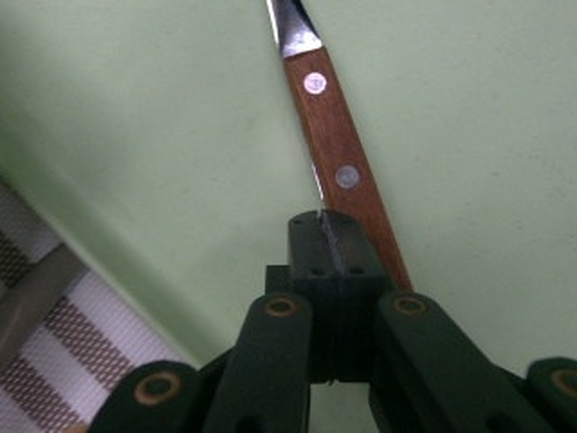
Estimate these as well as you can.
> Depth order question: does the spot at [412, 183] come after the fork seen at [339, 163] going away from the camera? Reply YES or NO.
YES.
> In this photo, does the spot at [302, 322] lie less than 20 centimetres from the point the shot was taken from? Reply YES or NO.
YES.
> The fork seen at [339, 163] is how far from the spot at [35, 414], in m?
Around 0.13 metres.
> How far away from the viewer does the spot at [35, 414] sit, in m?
Around 0.13 metres.
